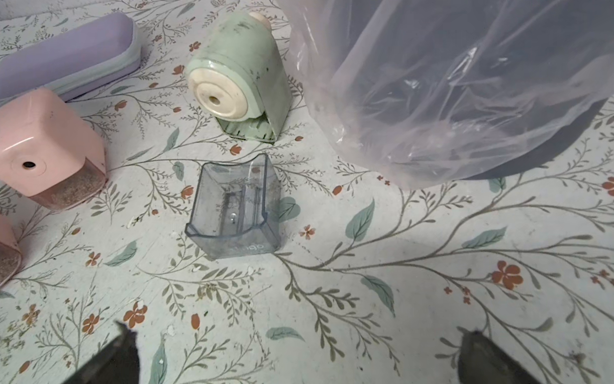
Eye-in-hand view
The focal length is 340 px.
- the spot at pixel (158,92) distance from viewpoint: 0.377 m.
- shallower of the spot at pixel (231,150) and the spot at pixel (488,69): The spot at pixel (488,69).
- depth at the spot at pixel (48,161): 0.267 m.
